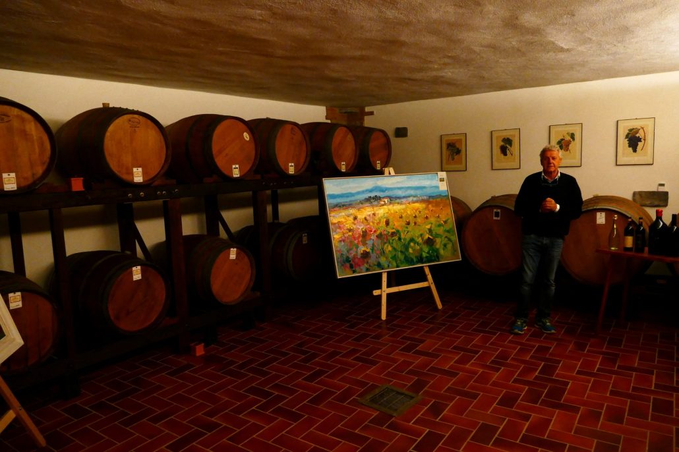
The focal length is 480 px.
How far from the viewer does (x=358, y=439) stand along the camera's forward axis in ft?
9.34

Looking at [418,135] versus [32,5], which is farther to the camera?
[418,135]

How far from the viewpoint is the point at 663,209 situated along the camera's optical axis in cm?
536

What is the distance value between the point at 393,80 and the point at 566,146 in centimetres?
234

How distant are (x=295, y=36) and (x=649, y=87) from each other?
4.19 m

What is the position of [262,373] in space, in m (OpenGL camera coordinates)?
(-0.60, -1.16, -3.80)

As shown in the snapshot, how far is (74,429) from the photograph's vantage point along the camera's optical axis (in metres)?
3.05

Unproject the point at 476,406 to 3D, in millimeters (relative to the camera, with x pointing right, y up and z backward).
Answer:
(904, -1190, -3186)

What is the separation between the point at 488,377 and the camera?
361cm

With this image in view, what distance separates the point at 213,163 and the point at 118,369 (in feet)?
6.17

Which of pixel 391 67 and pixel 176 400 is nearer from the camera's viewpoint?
pixel 176 400

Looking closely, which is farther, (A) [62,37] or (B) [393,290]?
(B) [393,290]

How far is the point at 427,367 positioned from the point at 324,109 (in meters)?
4.39

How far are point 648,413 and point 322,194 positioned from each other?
3.62 m

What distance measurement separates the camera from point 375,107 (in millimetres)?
7348

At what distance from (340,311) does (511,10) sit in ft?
11.3

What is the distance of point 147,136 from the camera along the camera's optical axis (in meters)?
3.71

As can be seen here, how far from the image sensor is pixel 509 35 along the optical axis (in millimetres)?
3562

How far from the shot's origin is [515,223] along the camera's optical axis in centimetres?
515

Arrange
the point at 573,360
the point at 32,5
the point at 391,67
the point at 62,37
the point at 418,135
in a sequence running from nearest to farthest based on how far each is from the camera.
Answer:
1. the point at 32,5
2. the point at 62,37
3. the point at 573,360
4. the point at 391,67
5. the point at 418,135

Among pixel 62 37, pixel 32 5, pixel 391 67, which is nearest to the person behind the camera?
pixel 32 5

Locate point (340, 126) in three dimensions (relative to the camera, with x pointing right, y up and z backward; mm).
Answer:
(11, 1136, -5547)

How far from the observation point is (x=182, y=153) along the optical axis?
4238 millimetres
